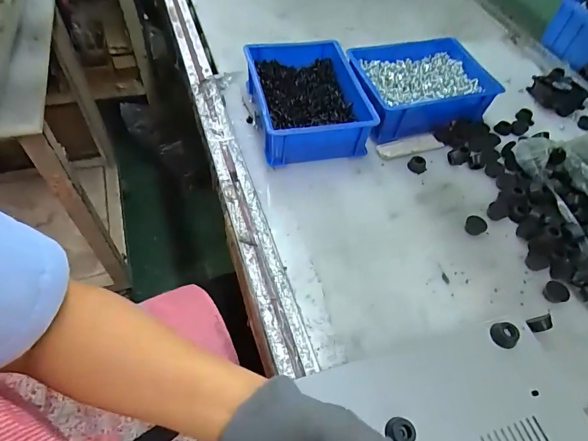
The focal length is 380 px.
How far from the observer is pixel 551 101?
1.976ft

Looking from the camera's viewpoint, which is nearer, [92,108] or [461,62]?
[461,62]

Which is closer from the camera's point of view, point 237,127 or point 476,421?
point 476,421

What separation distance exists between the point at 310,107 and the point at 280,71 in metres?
0.096

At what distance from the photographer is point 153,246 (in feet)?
4.225

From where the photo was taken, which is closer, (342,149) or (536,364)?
(536,364)

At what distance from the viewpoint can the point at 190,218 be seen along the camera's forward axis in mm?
1279

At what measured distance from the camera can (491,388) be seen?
343mm

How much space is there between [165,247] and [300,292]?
995 mm

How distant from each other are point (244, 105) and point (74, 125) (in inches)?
34.72

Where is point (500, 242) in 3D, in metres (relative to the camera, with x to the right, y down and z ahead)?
(0.253, 0.027, 0.461)

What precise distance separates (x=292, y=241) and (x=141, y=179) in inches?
40.74

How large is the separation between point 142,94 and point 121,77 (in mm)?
80

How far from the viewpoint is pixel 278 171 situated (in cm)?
50.4

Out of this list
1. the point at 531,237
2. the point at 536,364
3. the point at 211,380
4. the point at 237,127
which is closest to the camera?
the point at 211,380

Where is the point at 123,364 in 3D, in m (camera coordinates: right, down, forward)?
(-0.123, 0.104, 0.272)

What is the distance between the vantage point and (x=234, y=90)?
579 mm

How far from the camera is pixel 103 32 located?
112.0cm

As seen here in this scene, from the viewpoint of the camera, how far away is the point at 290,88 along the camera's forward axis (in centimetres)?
59.2

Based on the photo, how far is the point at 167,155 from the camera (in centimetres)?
134.5

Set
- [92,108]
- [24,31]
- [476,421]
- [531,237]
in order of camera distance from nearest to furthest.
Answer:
[476,421] < [531,237] < [24,31] < [92,108]

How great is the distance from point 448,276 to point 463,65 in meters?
0.357

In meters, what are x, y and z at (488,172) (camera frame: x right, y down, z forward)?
(0.270, -0.066, 0.523)
